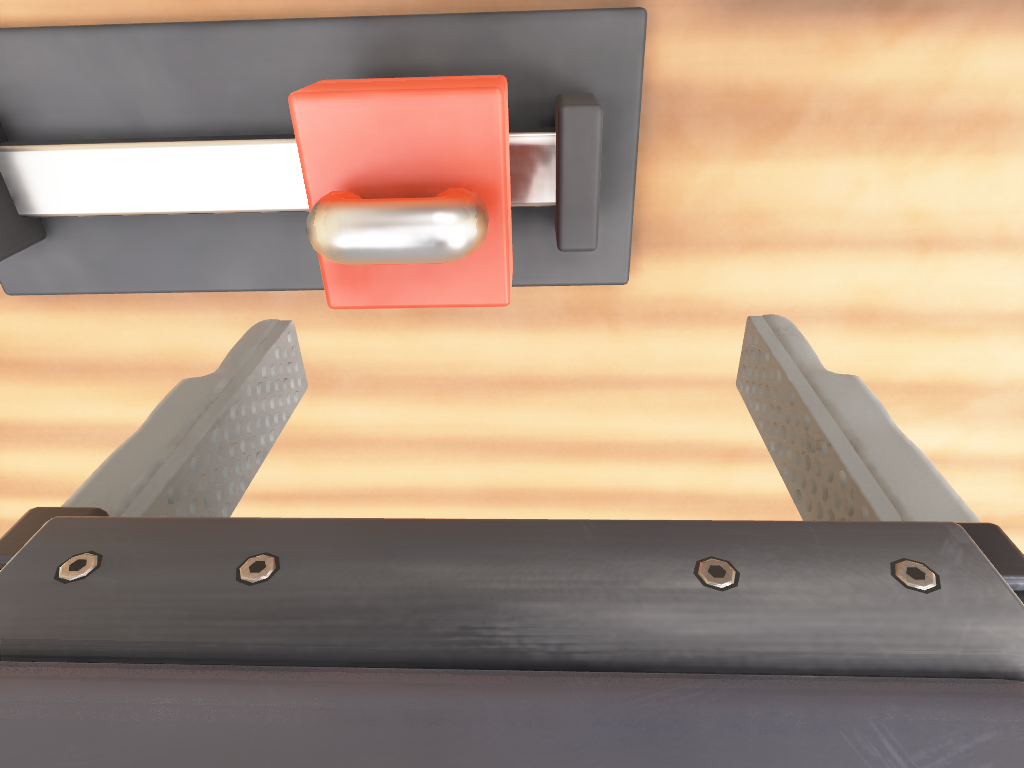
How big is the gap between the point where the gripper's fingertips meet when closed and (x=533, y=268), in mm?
82

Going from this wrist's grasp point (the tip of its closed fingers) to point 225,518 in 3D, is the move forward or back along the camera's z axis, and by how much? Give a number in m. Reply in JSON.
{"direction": "back", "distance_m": 0.084}

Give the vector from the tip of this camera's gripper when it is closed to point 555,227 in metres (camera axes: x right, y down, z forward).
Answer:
(0.013, -0.045, 0.055)

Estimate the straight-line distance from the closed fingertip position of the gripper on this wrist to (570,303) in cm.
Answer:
9.5

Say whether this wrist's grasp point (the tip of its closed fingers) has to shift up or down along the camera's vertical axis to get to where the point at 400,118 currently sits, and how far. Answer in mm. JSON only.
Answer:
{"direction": "up", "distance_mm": 59}

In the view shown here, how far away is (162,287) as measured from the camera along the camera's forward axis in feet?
0.805

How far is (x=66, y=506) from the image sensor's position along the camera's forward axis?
10.2 cm

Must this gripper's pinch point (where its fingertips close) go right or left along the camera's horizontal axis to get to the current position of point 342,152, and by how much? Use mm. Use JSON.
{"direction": "left", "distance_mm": 46}

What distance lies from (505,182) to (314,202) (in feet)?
0.172

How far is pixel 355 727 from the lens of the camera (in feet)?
0.181

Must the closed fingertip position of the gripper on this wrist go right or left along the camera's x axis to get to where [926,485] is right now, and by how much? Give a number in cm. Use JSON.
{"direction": "right", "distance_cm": 6.2}

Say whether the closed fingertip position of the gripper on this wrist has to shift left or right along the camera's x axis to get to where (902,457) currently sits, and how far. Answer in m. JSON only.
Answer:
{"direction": "right", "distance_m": 0.062}

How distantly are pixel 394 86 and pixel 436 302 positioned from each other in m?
0.058

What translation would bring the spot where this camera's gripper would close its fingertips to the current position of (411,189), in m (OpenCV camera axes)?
(-0.028, -0.044, 0.010)

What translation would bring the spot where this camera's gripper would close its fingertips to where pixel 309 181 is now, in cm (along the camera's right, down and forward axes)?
(-5.6, -4.6, 0.9)

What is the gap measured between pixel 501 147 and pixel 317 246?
54 mm

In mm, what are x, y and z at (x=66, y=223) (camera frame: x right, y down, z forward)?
(-161, -58, 233)

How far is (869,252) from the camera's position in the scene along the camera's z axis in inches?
9.45

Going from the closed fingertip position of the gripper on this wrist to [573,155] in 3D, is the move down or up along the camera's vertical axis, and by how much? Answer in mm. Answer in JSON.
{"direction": "up", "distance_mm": 60}

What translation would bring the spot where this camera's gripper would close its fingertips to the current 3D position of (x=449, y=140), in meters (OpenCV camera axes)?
(-0.018, -0.055, 0.003)
